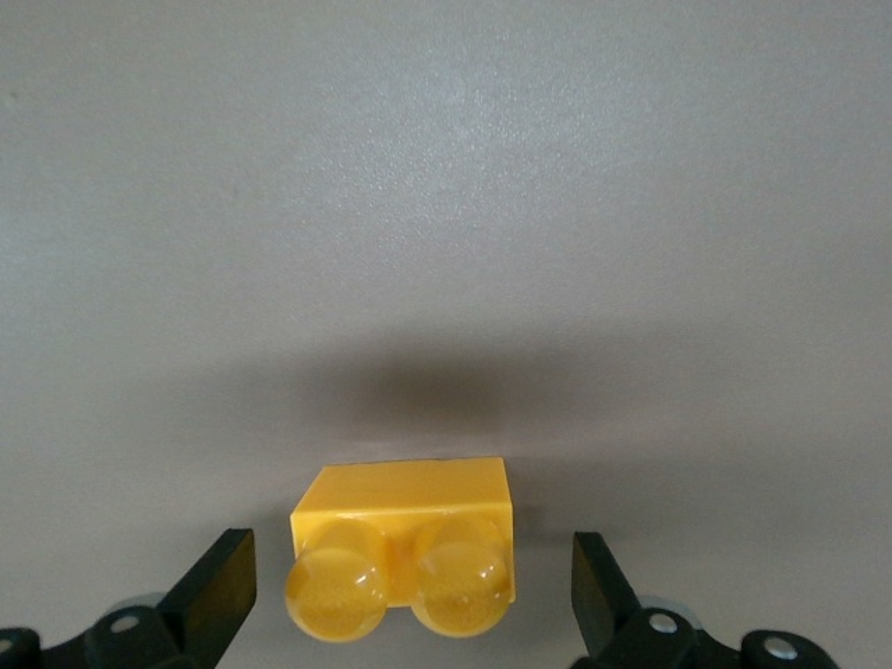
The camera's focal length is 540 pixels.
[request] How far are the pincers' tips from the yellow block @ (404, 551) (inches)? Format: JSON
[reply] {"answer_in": 1.0}
